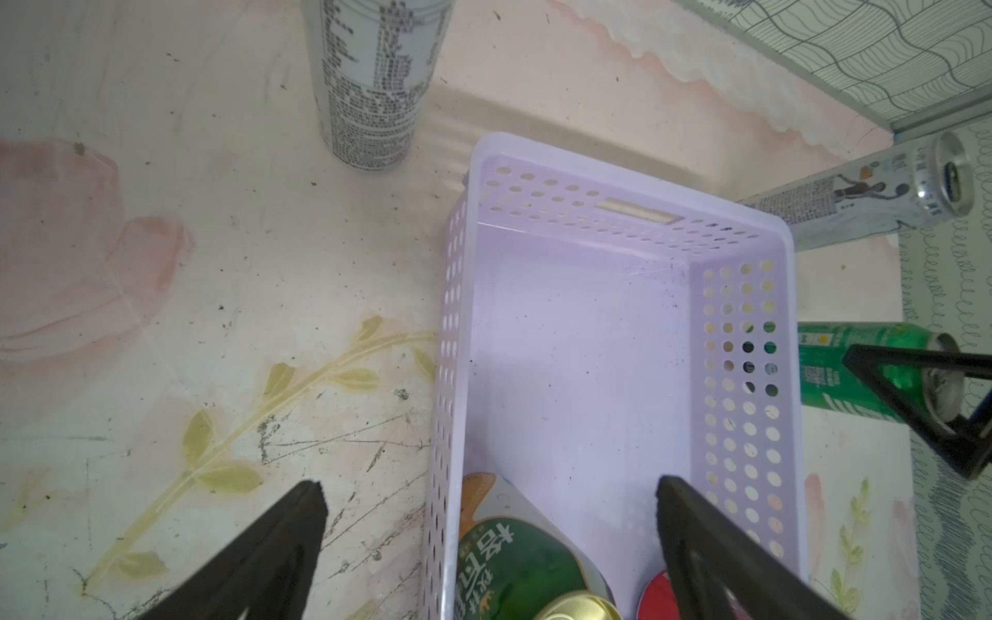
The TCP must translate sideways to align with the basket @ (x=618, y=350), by 4.3 inches to the right.
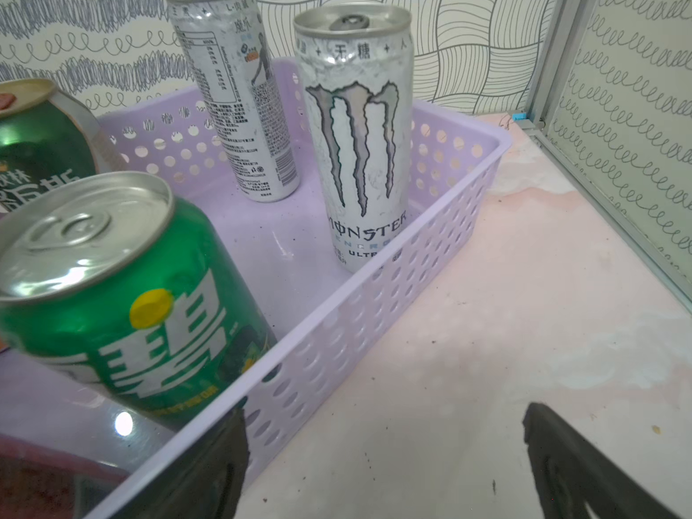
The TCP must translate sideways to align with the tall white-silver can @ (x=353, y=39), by 0.5 inches to the left.
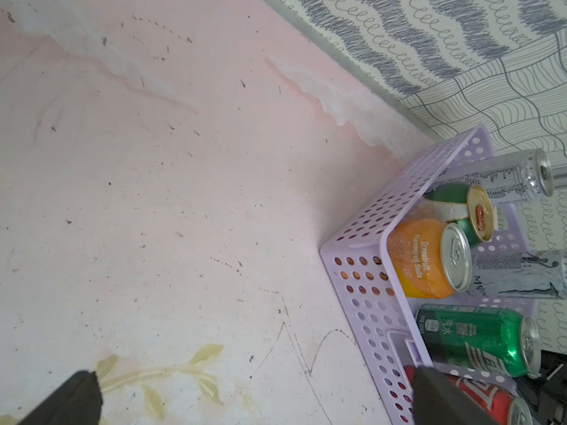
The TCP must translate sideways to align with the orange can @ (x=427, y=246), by 6.2 inches to the right.
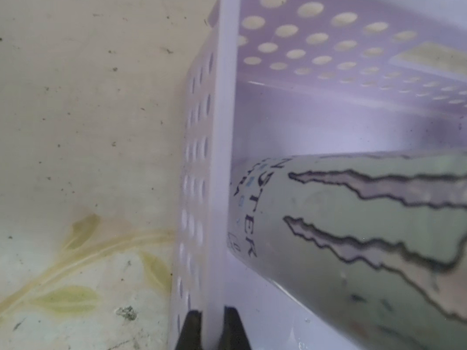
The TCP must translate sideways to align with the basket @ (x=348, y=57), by 2.6 inches to the right.
